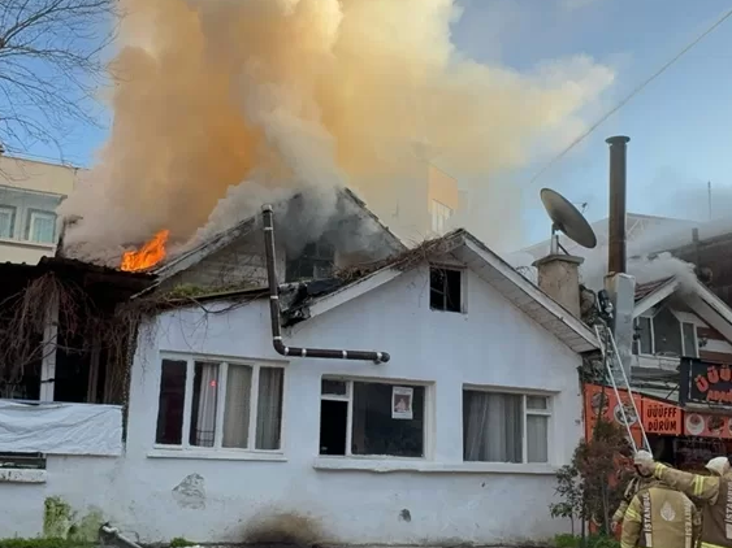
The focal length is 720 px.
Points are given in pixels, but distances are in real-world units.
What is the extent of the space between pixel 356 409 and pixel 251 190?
5973 millimetres

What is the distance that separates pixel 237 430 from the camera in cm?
1032

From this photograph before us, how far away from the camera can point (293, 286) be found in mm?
10905

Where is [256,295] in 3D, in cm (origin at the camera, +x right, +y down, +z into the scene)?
(-161, 32, 1036)

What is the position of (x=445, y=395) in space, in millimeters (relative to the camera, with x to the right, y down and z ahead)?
(1213, 1954, 11714)

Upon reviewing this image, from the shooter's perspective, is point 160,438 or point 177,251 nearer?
point 160,438

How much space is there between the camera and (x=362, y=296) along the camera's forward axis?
36.9ft

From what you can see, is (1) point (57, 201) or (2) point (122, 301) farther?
(1) point (57, 201)

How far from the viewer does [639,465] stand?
21.7ft

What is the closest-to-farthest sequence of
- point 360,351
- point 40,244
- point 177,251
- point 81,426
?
point 81,426 < point 360,351 < point 177,251 < point 40,244

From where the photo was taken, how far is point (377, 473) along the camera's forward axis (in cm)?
1085

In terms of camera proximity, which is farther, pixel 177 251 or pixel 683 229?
pixel 683 229

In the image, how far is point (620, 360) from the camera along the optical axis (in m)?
13.0

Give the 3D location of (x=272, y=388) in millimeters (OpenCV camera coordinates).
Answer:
(-1433, 1729, 10677)

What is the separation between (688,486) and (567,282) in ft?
24.5

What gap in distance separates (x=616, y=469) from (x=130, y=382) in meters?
6.80

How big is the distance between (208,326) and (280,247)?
16.5 feet

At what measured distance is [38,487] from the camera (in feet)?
28.7

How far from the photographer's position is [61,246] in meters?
16.1

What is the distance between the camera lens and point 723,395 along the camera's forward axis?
11614 millimetres

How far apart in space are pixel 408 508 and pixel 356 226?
260 inches

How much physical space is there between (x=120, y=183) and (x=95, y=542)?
10152mm

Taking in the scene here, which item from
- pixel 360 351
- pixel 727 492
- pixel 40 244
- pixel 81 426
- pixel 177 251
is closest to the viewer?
pixel 727 492
